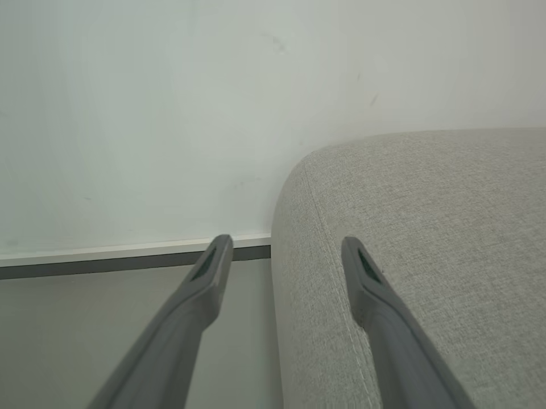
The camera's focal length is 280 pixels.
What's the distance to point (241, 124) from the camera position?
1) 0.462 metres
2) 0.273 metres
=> 1)
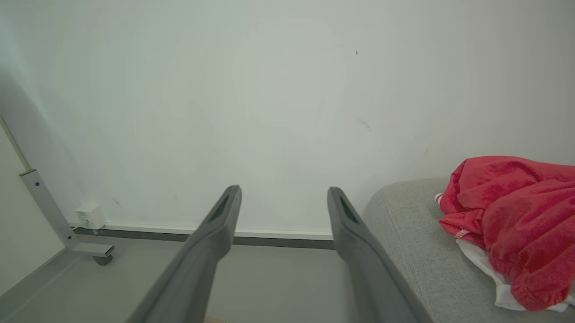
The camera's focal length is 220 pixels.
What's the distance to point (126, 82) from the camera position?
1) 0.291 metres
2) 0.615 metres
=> 2)
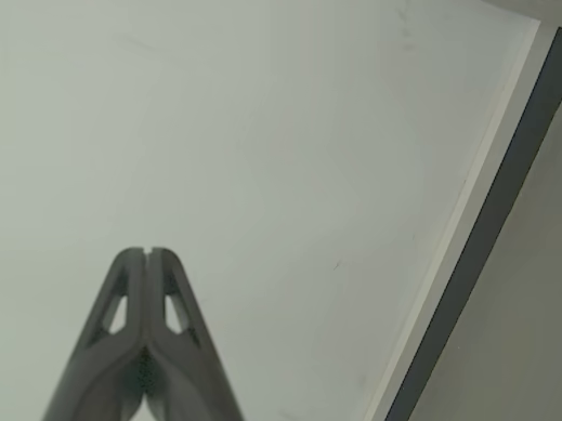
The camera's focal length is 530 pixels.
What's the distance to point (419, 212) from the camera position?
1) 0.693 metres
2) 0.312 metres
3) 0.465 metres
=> 1)
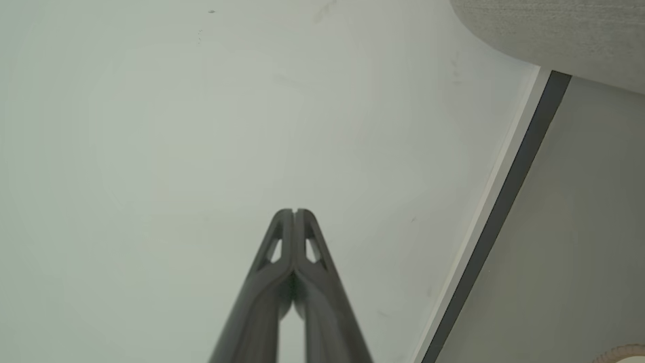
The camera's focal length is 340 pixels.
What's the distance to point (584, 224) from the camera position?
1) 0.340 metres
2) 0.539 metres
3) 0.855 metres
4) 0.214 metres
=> 2)
